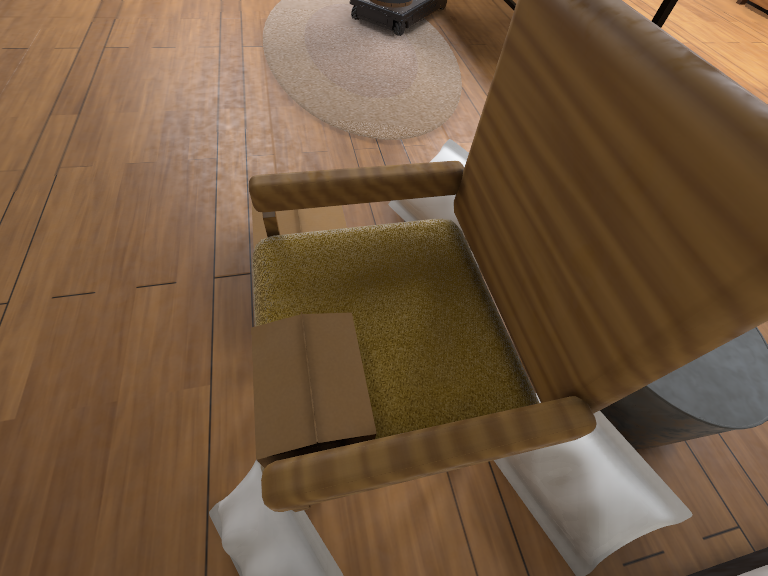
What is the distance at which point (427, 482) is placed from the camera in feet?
3.746

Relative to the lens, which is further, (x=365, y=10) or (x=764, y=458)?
(x=365, y=10)

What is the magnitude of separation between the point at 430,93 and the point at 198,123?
1.409m

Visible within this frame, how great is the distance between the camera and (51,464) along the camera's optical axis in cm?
108.2

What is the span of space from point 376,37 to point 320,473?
3132 mm

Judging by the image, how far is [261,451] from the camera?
0.544 m

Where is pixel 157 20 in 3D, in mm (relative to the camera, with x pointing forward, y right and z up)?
(2675, -1613, 1905)

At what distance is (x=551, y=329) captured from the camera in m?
0.640

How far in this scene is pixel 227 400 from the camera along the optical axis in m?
1.227

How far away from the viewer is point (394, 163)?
1.997m

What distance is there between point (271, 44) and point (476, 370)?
2792 mm

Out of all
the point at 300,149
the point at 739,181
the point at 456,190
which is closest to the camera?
the point at 739,181

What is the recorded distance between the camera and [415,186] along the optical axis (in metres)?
0.891

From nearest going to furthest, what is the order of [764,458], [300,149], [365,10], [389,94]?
[764,458] → [300,149] → [389,94] → [365,10]

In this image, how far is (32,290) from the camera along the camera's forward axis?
1.390 metres

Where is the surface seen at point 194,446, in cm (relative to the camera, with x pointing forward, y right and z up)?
(114.2, -57.6, -48.2)

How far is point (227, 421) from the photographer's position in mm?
1190

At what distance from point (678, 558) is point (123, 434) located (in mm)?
1680

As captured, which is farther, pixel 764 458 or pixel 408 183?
pixel 764 458

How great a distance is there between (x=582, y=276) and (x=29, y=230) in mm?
2020

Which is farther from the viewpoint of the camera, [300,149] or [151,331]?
[300,149]

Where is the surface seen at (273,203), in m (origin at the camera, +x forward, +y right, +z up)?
(0.838, -0.247, 0.189)

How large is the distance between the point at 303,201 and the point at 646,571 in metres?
1.377
